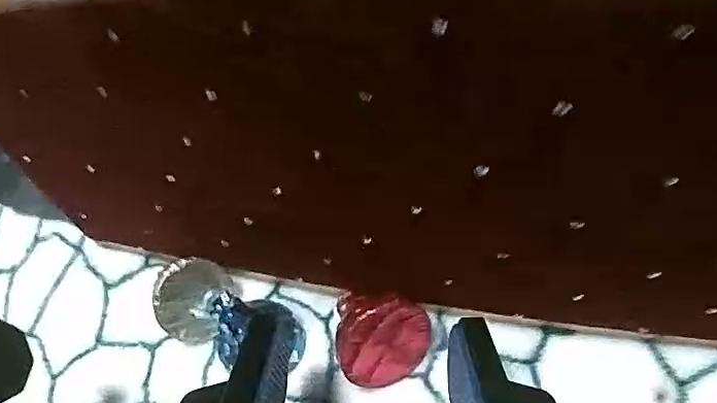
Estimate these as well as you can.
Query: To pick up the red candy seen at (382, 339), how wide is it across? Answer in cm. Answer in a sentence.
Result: That'd be about 2.2 centimeters.
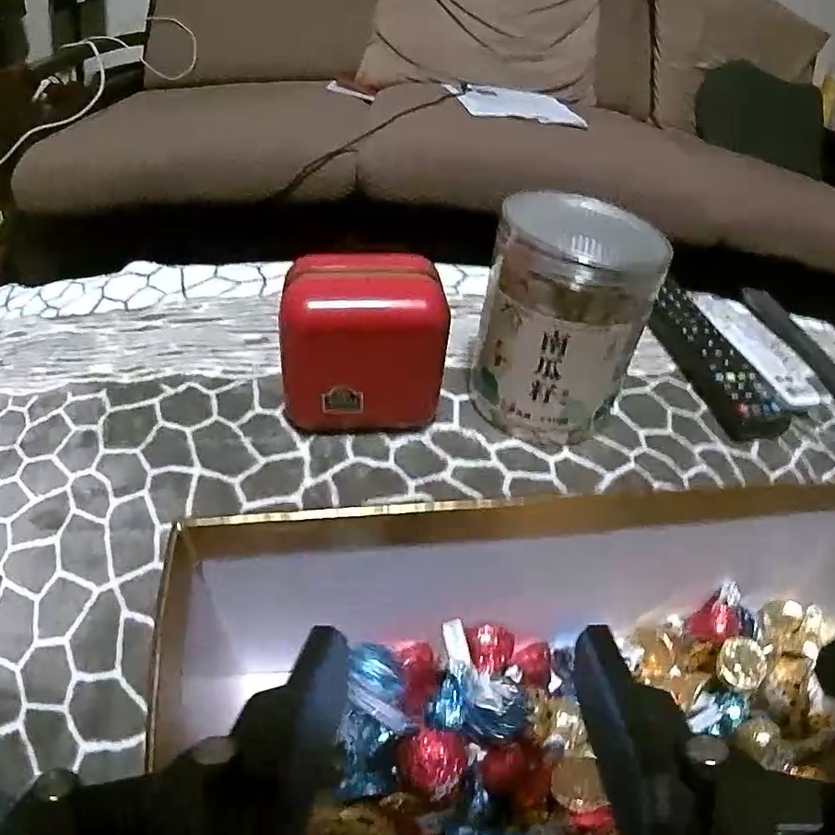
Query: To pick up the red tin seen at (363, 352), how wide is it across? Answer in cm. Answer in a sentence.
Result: That'd be about 7.2 centimeters.
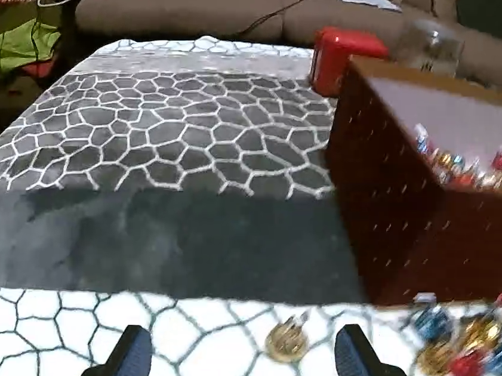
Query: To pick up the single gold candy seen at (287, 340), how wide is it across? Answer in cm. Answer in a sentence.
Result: That'd be about 2.2 centimeters.
